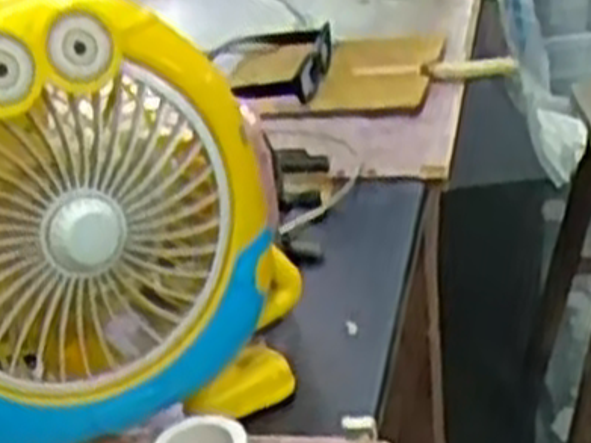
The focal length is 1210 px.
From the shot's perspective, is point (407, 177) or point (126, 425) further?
point (407, 177)

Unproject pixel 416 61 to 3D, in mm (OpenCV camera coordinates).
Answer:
(115, -152, 1159)

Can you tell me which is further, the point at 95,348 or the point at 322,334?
the point at 322,334

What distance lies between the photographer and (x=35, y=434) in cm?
68.4

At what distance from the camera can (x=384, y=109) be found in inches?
45.16

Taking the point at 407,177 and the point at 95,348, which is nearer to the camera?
the point at 95,348

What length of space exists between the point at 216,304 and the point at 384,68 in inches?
19.95

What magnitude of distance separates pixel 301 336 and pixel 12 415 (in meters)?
0.218

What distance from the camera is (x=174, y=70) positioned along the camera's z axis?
2.256 feet

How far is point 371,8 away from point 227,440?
862 mm

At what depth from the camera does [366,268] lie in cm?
91.1

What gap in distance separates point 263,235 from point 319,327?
0.112 metres

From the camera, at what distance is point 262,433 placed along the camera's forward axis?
74.4cm

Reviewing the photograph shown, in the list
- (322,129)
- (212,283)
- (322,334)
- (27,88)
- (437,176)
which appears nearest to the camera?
(27,88)

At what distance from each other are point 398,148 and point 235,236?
0.406 m

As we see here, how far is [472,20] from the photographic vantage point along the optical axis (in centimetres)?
137.6

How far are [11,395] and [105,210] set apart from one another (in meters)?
0.114

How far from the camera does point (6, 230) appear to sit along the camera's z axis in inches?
25.54

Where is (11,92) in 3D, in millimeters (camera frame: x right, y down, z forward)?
(-143, -65, 610)

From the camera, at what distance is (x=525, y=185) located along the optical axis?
253.9 centimetres

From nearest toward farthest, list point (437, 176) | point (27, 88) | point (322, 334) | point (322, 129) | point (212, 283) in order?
point (27, 88) < point (212, 283) < point (322, 334) < point (437, 176) < point (322, 129)

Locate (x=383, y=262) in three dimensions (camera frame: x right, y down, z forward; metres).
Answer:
(0.068, 0.032, 0.931)

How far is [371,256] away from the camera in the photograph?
0.931 metres
